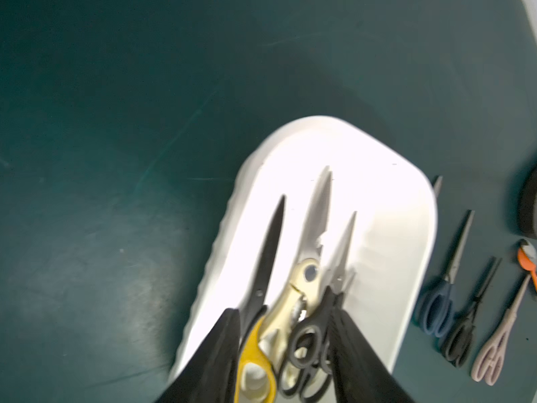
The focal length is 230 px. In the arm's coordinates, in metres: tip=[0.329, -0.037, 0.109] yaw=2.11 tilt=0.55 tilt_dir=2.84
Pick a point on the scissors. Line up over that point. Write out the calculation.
Scissors: at (438, 312)
Spot straight below the gripper: (237, 250)
Gap right in the picture ≈ 0.256 m
Gap up in the picture ≈ -0.114 m
Picture right, in the arm's axes = (cos(yaw), sin(yaw)) = (cos(2.11), sin(2.11)) = (-0.513, 0.858)
Picture up, in the arm's axes = (-sin(yaw), cos(yaw)) = (-0.858, -0.513)
Move = gap right * picture right + gap up * picture up = 0.256 * (-0.513, 0.858) + (-0.114) * (-0.858, -0.513) = (-0.034, 0.278) m
New position = tip + move = (0.329, -0.037) + (-0.034, 0.278) = (0.295, 0.241) m
Distance to move = sqrt((-0.034)^2 + 0.278^2) = 0.280 m
Lined up to begin with (within 0.02 m)? 0.280 >= 0.02, so no
